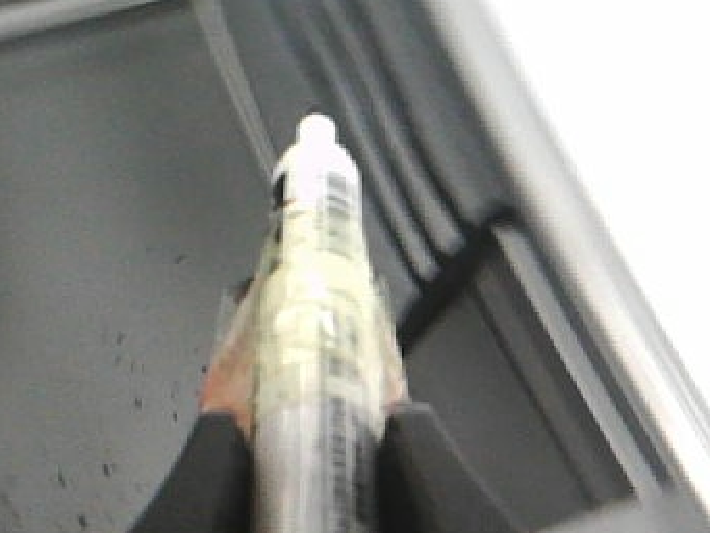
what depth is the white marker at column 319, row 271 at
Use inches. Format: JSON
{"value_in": 5.2}
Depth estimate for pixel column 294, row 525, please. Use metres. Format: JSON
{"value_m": 0.097}
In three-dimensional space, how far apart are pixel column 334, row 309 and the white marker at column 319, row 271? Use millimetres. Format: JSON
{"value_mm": 8}
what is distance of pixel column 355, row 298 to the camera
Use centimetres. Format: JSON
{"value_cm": 13.0}
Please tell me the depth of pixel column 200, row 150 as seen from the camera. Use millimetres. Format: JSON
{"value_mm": 1193}
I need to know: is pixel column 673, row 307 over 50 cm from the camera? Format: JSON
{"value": false}
